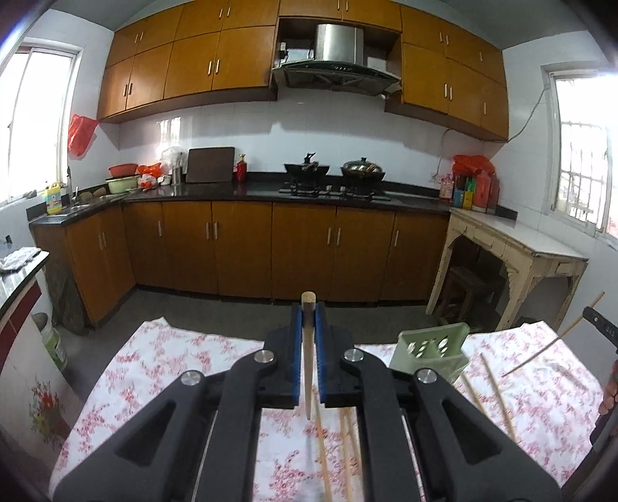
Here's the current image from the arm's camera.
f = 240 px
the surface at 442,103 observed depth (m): 1.28
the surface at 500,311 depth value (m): 1.53
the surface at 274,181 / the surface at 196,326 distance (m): 1.23
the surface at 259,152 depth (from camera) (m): 1.76
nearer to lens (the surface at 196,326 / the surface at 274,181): surface at 196,326
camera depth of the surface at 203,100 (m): 1.46
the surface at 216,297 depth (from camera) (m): 1.64
